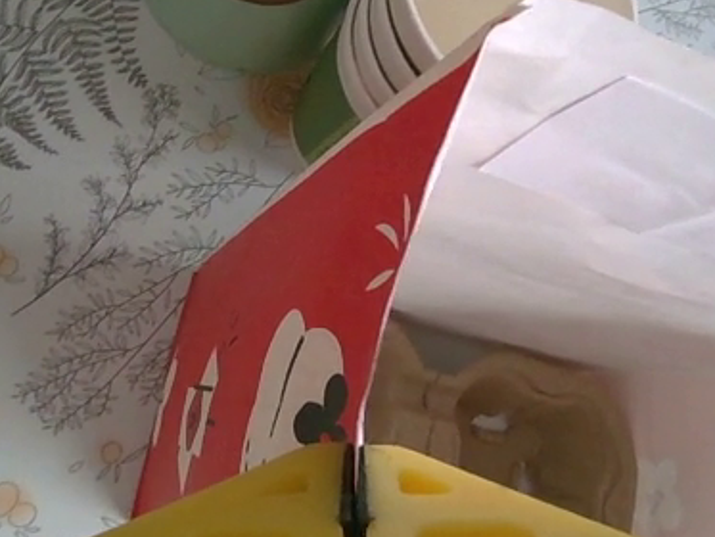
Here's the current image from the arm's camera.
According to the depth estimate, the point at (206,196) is 34.1 cm from the camera.
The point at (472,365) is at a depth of 32.6 cm.
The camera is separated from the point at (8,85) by 31.4 cm.
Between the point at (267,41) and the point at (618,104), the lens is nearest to the point at (618,104).
